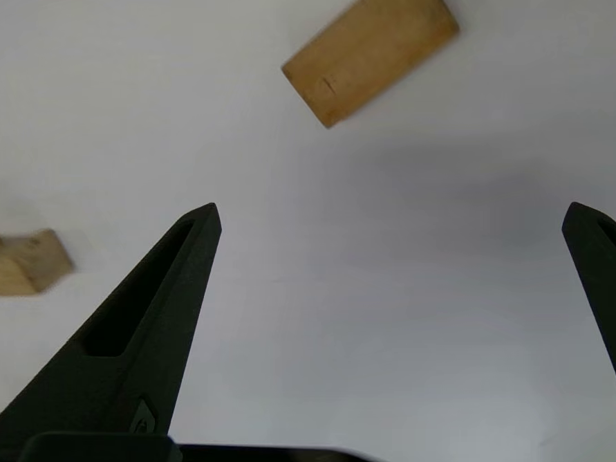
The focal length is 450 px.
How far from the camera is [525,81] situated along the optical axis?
187mm

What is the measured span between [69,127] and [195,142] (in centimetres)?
7.2

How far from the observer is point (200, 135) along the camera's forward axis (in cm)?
22.3

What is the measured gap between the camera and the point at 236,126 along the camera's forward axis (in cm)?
21.9

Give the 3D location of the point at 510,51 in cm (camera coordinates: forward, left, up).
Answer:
(18.2, -8.4, 7.4)

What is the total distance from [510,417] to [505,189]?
0.148m

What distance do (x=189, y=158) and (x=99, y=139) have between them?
2.00 inches

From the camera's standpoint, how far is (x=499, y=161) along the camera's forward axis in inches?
8.10

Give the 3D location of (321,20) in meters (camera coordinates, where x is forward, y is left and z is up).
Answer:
(0.192, -0.006, 0.090)

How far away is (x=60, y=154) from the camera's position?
0.242 m

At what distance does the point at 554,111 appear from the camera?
0.191m

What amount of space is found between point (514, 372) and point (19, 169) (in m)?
0.311

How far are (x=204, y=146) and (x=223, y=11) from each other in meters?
0.063

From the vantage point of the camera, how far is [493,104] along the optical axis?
19.4 centimetres

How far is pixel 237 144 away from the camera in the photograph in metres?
0.222

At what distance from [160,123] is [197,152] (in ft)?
0.076

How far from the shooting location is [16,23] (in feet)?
0.712

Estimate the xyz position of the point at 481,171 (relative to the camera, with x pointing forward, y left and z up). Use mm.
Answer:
(209, -82, 28)
